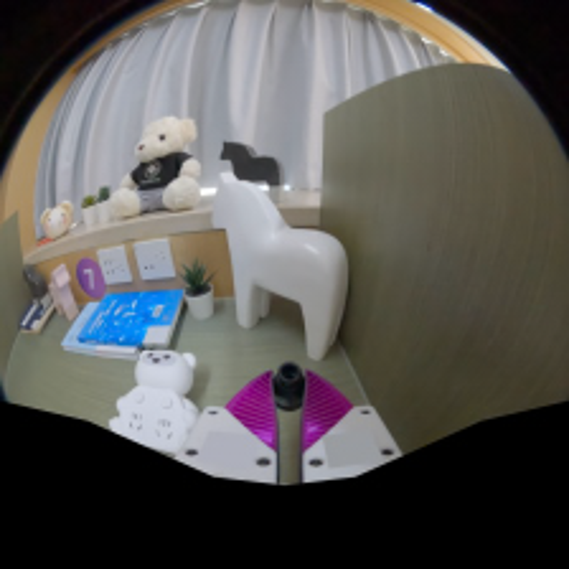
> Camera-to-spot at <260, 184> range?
approximately 43.3 cm
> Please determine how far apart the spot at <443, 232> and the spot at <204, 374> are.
approximately 34.4 cm
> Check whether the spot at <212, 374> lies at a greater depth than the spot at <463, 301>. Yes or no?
yes
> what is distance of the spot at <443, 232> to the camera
approximately 13.3 cm
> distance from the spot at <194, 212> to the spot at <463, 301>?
approximately 42.5 cm
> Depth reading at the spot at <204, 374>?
approximately 30.2 cm
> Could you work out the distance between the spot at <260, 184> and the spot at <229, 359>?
approximately 34.7 cm
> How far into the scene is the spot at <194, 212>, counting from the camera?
approximately 38.2 cm
